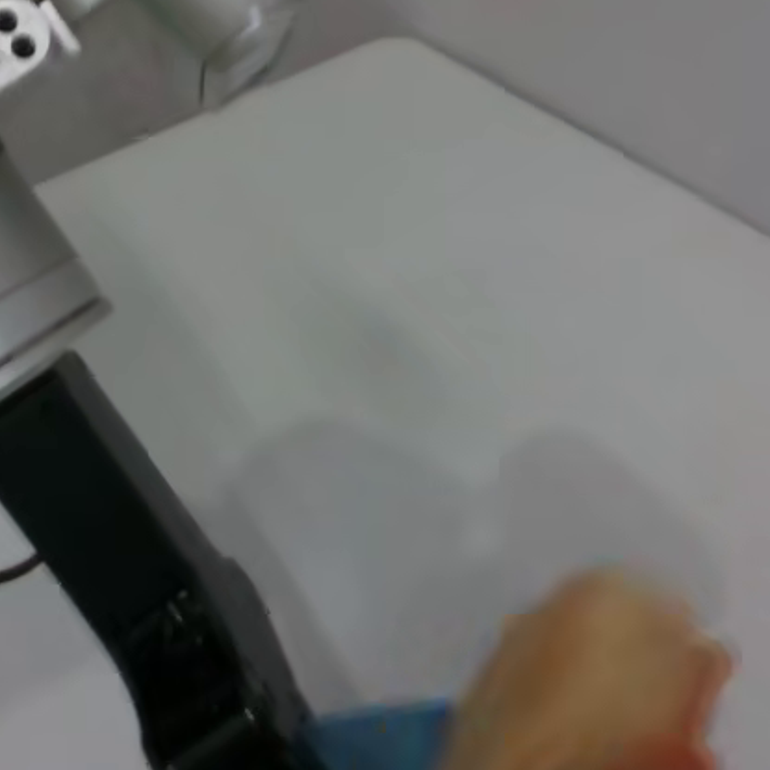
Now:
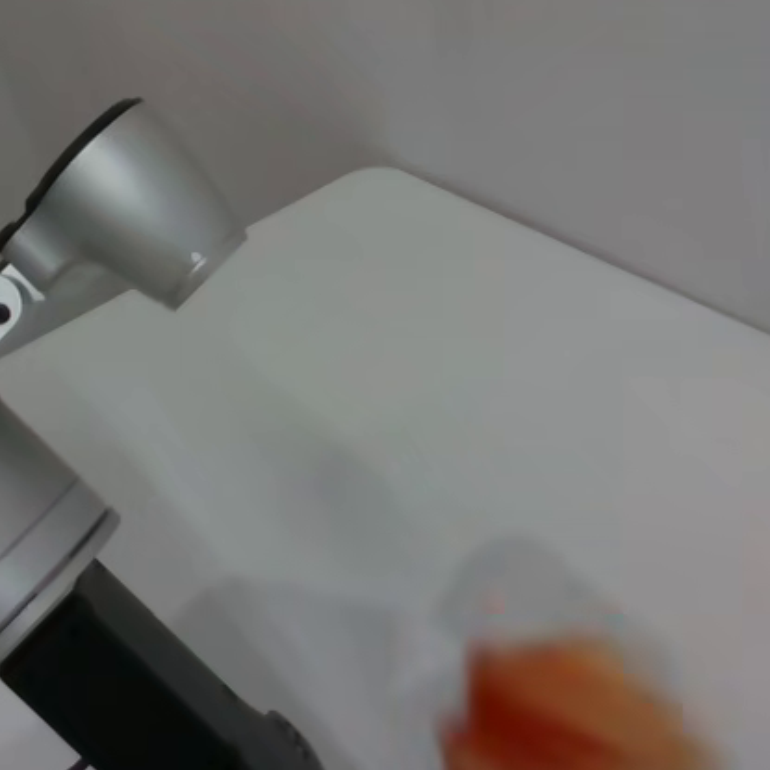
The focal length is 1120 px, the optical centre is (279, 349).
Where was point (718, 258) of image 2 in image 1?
[721, 151]
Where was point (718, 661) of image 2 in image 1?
[665, 524]
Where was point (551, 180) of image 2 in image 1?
[568, 62]
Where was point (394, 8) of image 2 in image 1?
out of view
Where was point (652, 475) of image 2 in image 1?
[627, 354]
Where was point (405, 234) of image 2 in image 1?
[418, 108]
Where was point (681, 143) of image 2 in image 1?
[698, 30]
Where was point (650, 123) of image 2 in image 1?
[669, 7]
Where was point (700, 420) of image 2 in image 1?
[681, 305]
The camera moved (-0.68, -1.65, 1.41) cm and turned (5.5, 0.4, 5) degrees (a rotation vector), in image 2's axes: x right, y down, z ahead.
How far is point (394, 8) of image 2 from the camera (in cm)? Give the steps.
In image 1: out of view, so can't triangulate
Depth by eye ≈ 62.2 cm
